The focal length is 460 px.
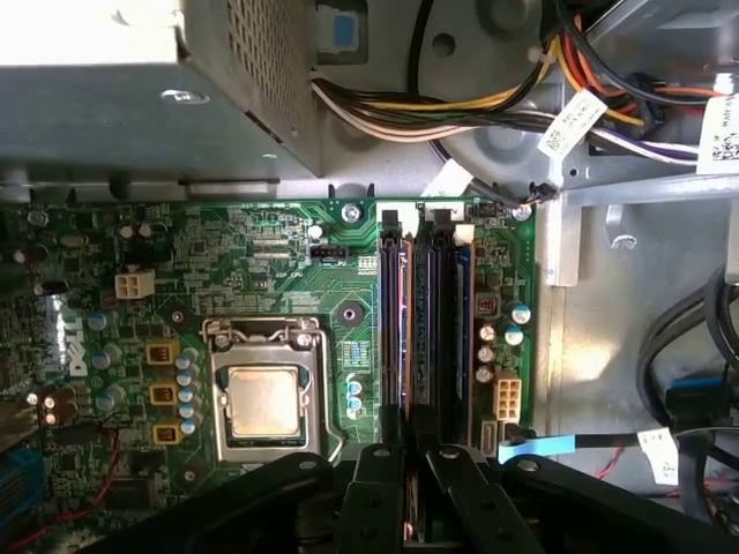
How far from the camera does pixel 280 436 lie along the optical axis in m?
0.202

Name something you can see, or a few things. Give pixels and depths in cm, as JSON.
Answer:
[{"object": "processor socket", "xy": [263, 399], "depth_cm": 19.9}]

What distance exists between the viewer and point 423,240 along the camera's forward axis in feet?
0.585

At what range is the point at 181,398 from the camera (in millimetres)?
195

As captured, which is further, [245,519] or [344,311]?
[344,311]

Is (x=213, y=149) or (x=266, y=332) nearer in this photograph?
(x=213, y=149)

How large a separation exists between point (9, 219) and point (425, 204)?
0.573 feet

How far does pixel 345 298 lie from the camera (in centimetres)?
19.7

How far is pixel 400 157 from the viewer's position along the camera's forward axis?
19.8 centimetres

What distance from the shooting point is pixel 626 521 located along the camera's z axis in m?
0.083

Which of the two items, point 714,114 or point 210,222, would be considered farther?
point 210,222

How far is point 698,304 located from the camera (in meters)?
0.205

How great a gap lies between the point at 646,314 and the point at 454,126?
12.9 centimetres

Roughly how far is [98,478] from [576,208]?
0.247m

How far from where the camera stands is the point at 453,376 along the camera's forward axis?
0.182 m

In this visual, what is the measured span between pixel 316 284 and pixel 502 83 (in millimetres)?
117

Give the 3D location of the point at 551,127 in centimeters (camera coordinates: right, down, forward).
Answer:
(6.6, -5.6, 16.4)

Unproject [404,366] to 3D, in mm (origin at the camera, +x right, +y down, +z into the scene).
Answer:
(13, 32, 175)
